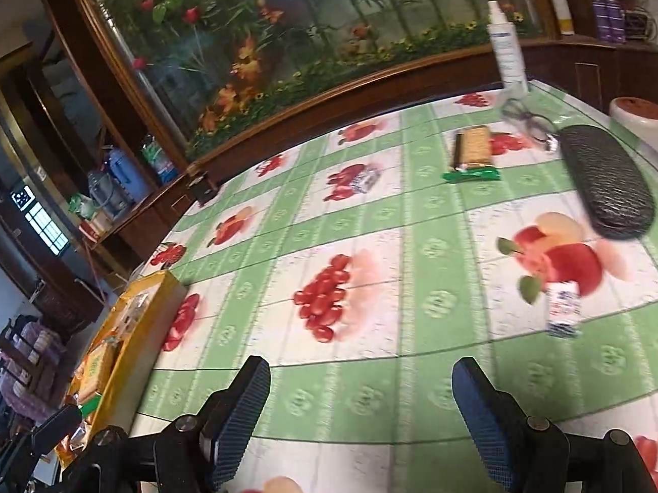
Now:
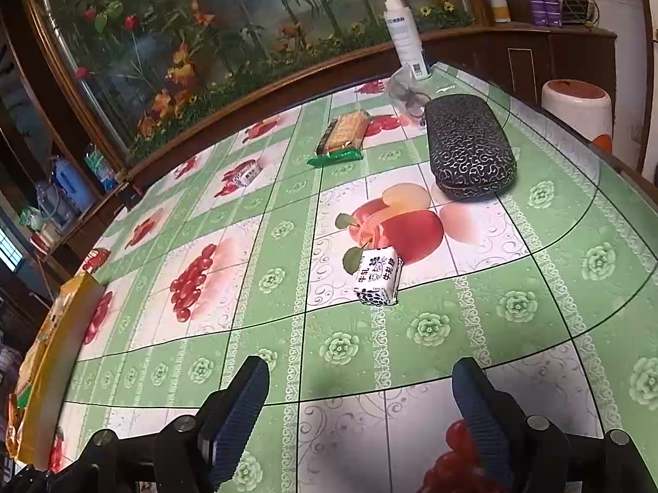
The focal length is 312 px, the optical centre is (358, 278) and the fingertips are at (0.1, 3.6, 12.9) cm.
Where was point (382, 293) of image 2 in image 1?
[574, 327]
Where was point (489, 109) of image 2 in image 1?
[622, 147]
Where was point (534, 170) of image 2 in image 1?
out of view
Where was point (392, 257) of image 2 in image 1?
[575, 292]
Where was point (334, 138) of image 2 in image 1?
[466, 153]
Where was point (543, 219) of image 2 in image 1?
out of view
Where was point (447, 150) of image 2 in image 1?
[606, 190]
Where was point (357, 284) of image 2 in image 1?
[550, 317]
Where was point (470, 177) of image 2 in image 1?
[627, 220]
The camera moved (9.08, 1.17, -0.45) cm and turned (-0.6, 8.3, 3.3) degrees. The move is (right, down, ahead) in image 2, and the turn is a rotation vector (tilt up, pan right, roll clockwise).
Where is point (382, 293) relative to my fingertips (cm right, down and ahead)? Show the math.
Match in image 1: (574, 327)
Lens distortion: too large to triangulate
Estimated depth ≈ 16.6 cm
Right of the camera = (x - centre x) * depth / focal length = (382 - 358) * 16.6 / 312 = 1.3 cm
Down from the camera = (y - centre y) * depth / focal length = (293 - 278) * 16.6 / 312 = 0.8 cm
Offset = (right, down, depth) - fingertips = (1.3, 0.8, 16.6) - (0.1, 3.6, 12.9) = (1.2, -2.8, 3.7) cm
Between the fingers? no
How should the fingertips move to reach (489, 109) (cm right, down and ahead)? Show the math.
Match in image 1: (622, 147)
Lens distortion: too large to triangulate
Estimated depth ≈ 21.7 cm
Right of the camera ≈ 11.0 cm
Down from the camera ≈ -14.3 cm
Offset = (right, down, depth) - fingertips = (11.0, -14.3, 21.7) - (0.1, 3.6, 12.9) = (10.9, -17.9, 8.8) cm
Between the fingers? no
